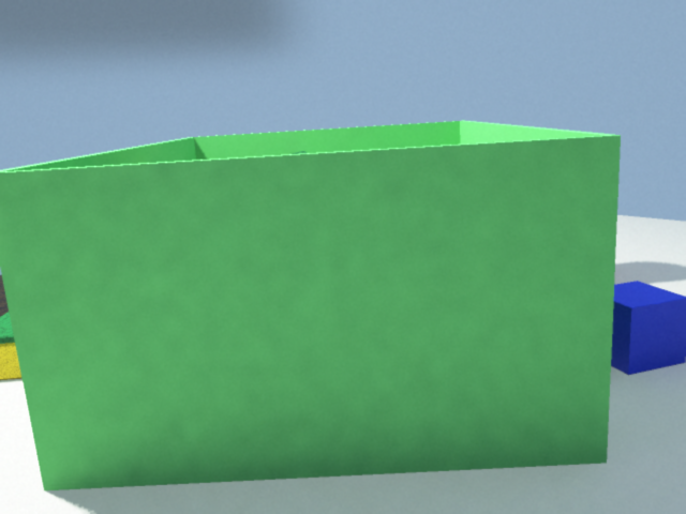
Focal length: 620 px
Q: Depth check: which is nearer the camera, point (x=169, y=208) or point (x=628, y=341)? Answer in JSON.
A: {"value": "point (x=169, y=208)"}
Q: So how much further back is the block at (x=647, y=328) than point (x=531, y=460), then in centimetres? Answer in JSON.
A: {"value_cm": 9.6}
Q: Please report the distance between the lens and point (x=66, y=162). Report lengths in centimetres. Answer in JSON.
A: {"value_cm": 37.1}
Q: How much farther from the camera is point (x=661, y=311) than point (x=580, y=184) in centimetres? Answer in JSON.
A: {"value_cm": 13.0}
Q: I'd like the distance from the camera to point (x=27, y=437). Report lengths in centimetres. Answer in JSON.
A: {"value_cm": 39.1}
Q: How long would a straight line from point (x=661, y=311) to the block at (x=647, y=328) be in centimetres? Answer in JSON.
A: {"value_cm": 1.5}
Q: Give an estimate of the distance between point (x=531, y=460) and point (x=580, y=184). Report lengths in centimetres. Answer in JSON.
A: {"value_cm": 14.6}
